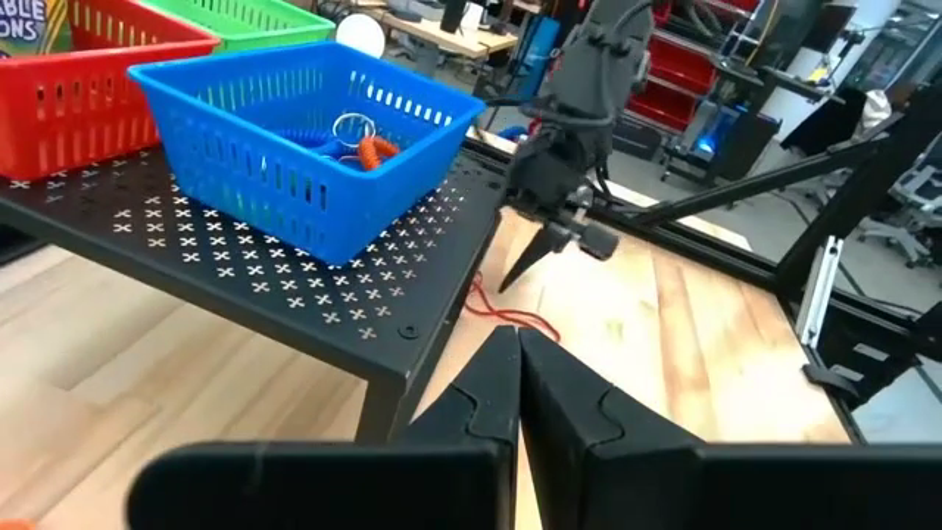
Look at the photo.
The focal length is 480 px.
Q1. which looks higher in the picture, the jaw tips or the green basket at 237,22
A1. In the picture, the green basket at 237,22 appears higher than the jaw tips.

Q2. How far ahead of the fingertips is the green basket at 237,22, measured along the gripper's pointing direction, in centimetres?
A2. Looks like 30.1 cm.

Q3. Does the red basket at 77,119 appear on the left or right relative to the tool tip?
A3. Left, as far as I can tell.

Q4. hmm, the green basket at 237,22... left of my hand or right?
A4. It's left for the green basket at 237,22.

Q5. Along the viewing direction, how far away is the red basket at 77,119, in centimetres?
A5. The depth is 19.9 cm.

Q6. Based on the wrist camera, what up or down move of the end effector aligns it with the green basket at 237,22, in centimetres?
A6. Nudge it 10.9 cm up.

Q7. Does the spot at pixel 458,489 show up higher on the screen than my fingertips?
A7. No.

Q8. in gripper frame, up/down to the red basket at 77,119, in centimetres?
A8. Estimate: 4.7 cm up.

